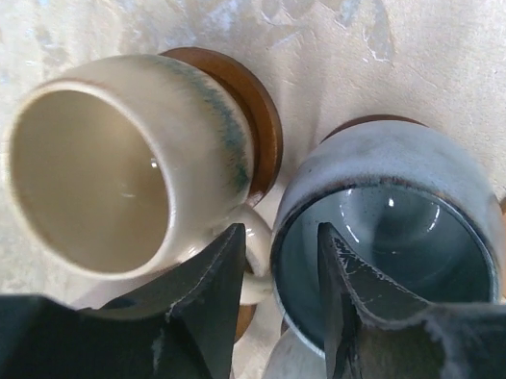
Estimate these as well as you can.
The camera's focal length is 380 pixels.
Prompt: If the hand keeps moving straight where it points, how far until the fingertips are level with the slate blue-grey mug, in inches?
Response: 1.3 in

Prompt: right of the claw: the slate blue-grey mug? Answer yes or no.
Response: yes

